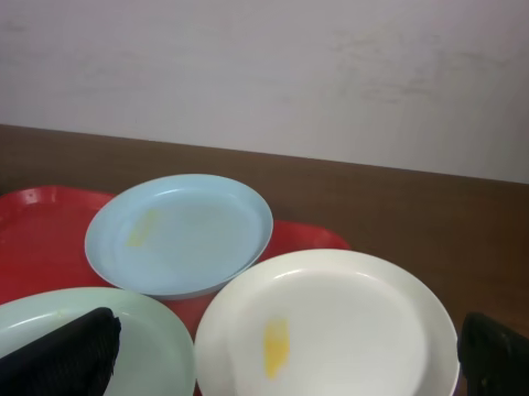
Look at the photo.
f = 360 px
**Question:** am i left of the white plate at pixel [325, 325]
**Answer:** yes

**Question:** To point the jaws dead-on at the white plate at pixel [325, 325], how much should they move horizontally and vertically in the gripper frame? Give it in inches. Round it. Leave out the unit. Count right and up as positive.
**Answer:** [1, -6]

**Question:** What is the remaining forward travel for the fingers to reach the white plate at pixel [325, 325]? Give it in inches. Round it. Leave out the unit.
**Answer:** 6

